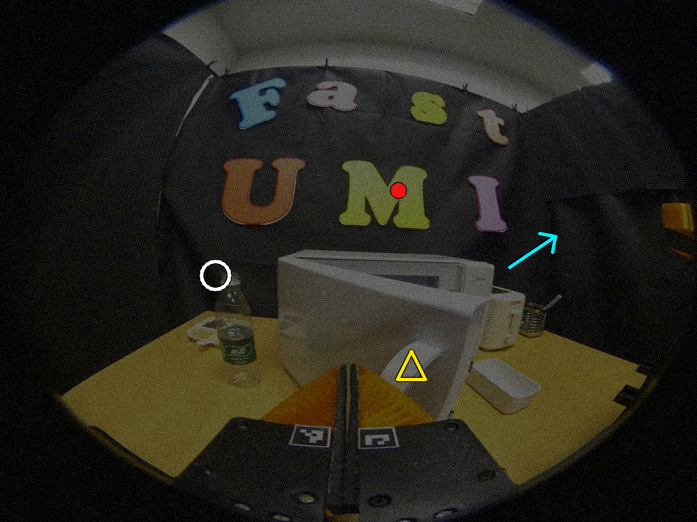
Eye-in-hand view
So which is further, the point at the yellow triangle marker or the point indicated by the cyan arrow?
the point indicated by the cyan arrow
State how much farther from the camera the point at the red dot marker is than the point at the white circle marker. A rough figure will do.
approximately 12 centimeters
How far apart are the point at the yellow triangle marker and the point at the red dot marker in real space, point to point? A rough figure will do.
approximately 83 centimeters
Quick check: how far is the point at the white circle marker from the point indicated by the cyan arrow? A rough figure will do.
approximately 148 centimeters
